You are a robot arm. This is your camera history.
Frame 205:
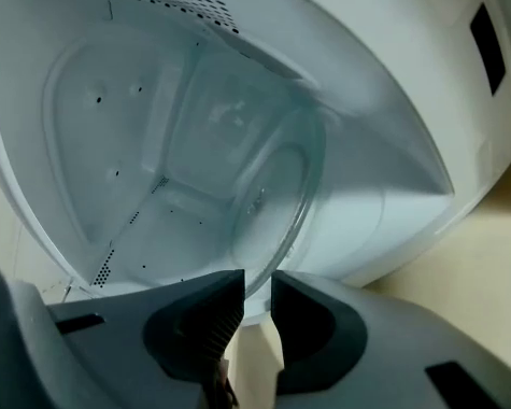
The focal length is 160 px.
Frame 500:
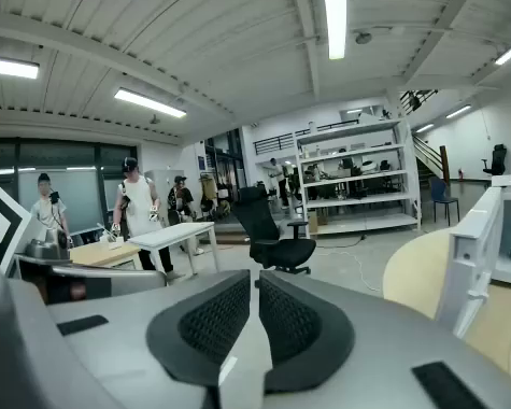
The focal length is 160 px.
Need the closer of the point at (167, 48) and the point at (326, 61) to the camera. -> The point at (167, 48).
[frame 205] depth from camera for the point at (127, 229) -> About 9.0 in.
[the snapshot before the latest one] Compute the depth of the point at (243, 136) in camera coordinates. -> About 10.6 in.
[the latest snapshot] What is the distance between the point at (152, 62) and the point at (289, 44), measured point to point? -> About 70.2 in.
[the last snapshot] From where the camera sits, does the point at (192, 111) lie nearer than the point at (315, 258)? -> No.
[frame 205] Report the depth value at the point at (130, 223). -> About 9.5 in.
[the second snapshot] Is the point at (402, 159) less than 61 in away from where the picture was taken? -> No.
